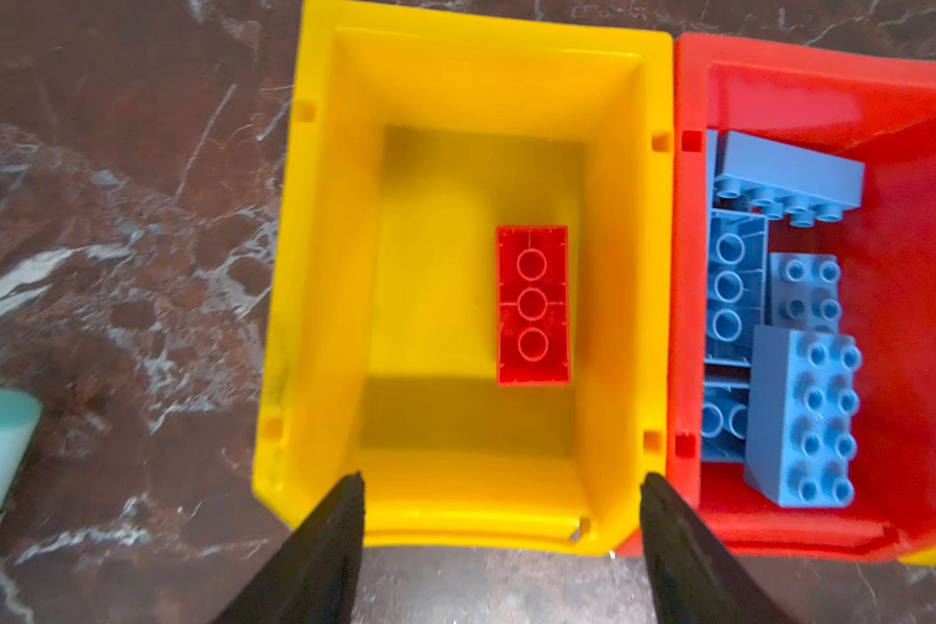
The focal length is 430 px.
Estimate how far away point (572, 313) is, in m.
0.20
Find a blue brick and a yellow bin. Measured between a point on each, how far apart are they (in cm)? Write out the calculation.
Blue brick: at (801, 447), depth ≈ 16.1 cm
Yellow bin: at (467, 125), depth ≈ 20.2 cm
Difference across the image ≈ 18.0 cm
Depth difference = 20.2 - 16.1 = 4.1 cm
Total distance = √(difference across the image² + depth difference²) = √(18.0² + 4.1²) = 18.5 cm
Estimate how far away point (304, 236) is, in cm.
12.8
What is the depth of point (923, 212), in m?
0.17
